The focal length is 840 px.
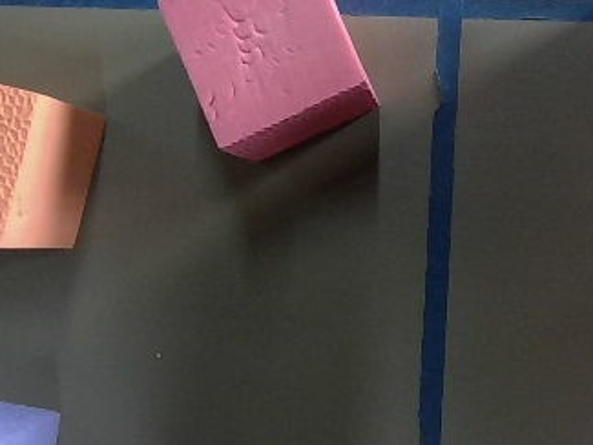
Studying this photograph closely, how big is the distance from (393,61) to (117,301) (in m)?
0.16

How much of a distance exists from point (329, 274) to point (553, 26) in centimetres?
14.4

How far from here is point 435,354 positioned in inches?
13.99

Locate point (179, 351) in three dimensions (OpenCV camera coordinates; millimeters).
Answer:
(-50, 56, 376)

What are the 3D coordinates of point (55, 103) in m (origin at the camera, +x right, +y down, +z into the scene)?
(-0.094, -0.047, 0.339)

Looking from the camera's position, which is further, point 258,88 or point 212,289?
point 212,289

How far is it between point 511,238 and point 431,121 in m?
0.06

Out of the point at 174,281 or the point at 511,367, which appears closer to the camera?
the point at 511,367

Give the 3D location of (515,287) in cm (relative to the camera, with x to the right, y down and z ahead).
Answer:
(9.2, 2.8, 35.0)

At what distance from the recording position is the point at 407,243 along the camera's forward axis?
358 mm

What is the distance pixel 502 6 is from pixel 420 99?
2.10 inches

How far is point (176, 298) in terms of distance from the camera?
0.38 metres

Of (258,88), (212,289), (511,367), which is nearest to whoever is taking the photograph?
(258,88)

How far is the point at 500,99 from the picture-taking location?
352 millimetres

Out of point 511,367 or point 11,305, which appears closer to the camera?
point 511,367

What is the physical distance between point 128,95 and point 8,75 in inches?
2.24

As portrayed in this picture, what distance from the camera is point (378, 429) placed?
35.9 centimetres

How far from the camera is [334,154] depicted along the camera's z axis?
36.4 cm

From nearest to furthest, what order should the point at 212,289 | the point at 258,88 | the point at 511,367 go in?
the point at 258,88 < the point at 511,367 < the point at 212,289

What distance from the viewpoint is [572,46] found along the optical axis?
34.7cm

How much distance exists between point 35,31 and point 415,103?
0.17 m

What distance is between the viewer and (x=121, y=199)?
38.1 centimetres

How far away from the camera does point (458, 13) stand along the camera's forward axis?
0.36 m
